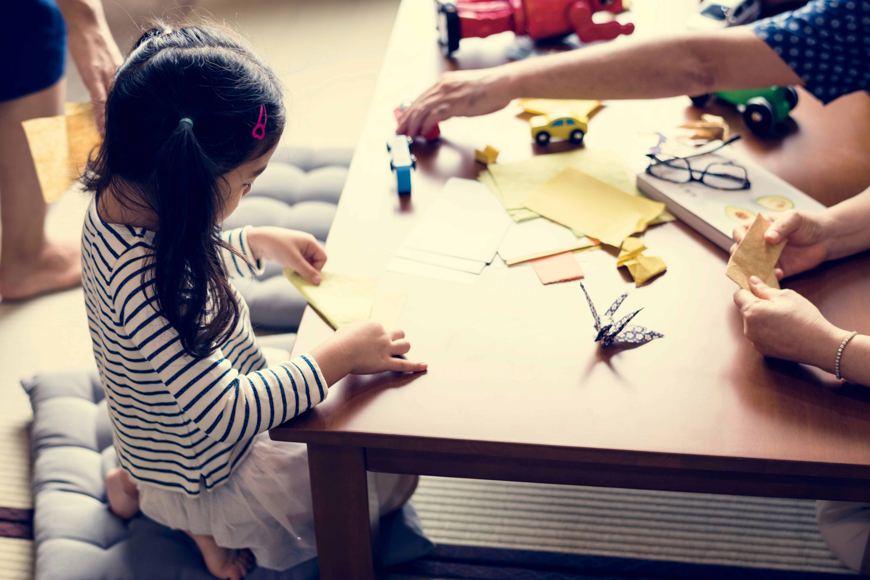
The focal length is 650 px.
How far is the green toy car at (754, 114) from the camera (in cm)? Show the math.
Edges: (693, 105), (797, 95)
True span ≈ 18.2 cm
Apparent span = √((797 - 693)² + (105 - 95)²) = 104 px
Depth = focal length · true span / apparent span = 650 · 18.2 / 104 = 113.8 cm
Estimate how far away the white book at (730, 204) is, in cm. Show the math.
Edges: (636, 179), (824, 208)
True span ≈ 28.6 cm
Apparent span = √((824 - 636)² + (208 - 179)²) = 190 px
Depth = focal length · true span / apparent span = 650 · 28.6 / 190 = 97.8 cm
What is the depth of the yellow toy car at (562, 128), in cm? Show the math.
Edges: (531, 128), (587, 125)
True span ≈ 9.9 cm
Apparent span = √((587 - 531)² + (128 - 125)²) = 56 px
Depth = focal length · true span / apparent span = 650 · 9.9 / 56 = 114.9 cm
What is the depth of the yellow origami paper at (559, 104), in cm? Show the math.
Edges: (518, 105), (597, 107)
True span ≈ 14.5 cm
Apparent span = √((597 - 518)² + (107 - 105)²) = 79 px
Depth = focal length · true span / apparent span = 650 · 14.5 / 79 = 119.3 cm
